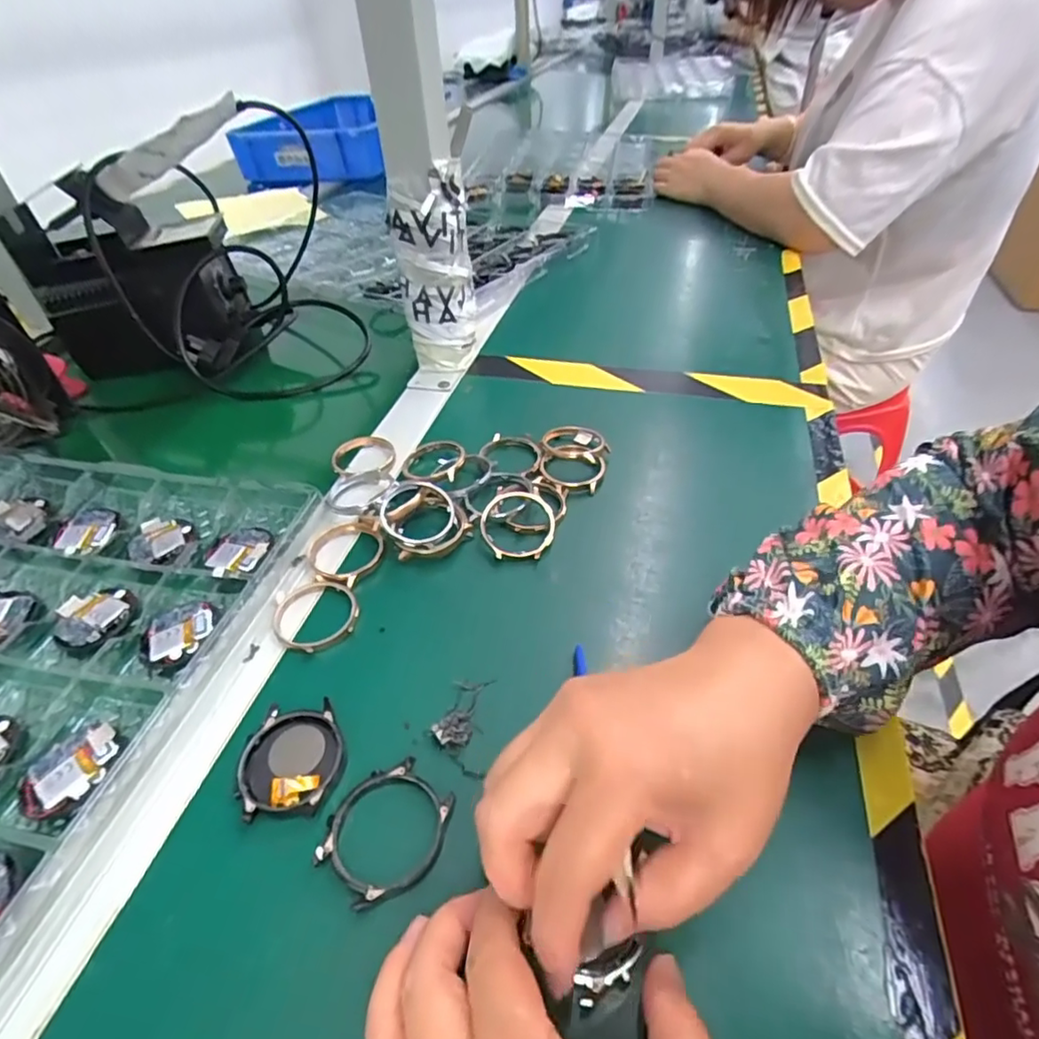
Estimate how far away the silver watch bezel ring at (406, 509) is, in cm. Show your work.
Edges: (379, 517), (456, 517)
Physical span ≈ 4.8 cm
Span in pixels = 456 − 379 = 77 px
Focal length ≈ 590 px
Distance = focal length × physical span / span in pixels = 590 × 4.8 / 77 = 36.8 cm
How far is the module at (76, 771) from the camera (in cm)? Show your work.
Edges: (23, 815), (116, 729)
Physical span ≈ 5.7 cm
Span in pixels = √((116 − 23)² + (815 − 729)²) = 127 px
Distance = focal length × physical span / span in pixels = 590 × 5.7 / 127 = 26.5 cm
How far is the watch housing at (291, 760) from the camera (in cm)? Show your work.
Edges: (276, 707), (276, 815)
Physical span ≈ 4.9 cm
Span in pixels = 815 − 707 = 108 px
Distance = focal length × physical span / span in pixels = 590 × 4.9 / 108 = 26.8 cm
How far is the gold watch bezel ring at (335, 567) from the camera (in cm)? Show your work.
Edges: (307, 553), (384, 553)
Physical span ≈ 4.7 cm
Span in pixels = 384 − 307 = 77 px
Distance = focal length × physical span / span in pixels = 590 × 4.7 / 77 = 36.0 cm
